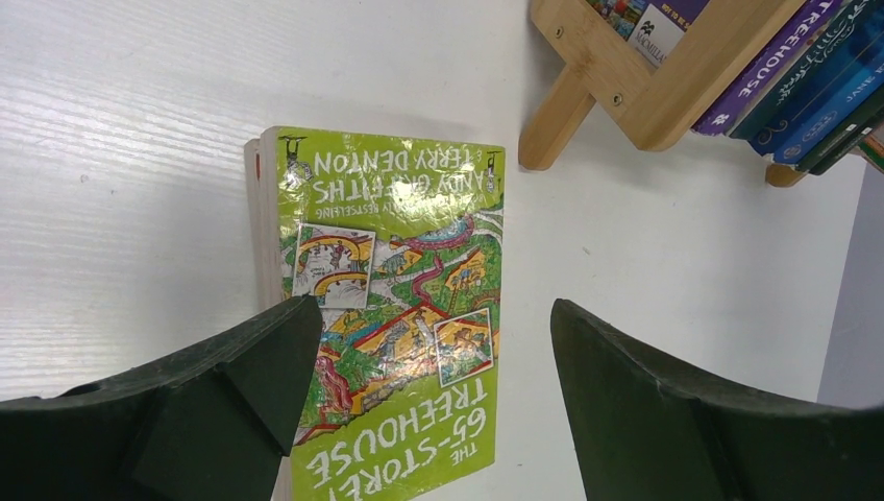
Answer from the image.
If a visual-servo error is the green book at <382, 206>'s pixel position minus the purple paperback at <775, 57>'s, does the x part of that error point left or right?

left

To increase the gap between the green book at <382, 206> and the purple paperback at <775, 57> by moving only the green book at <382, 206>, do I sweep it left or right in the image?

left

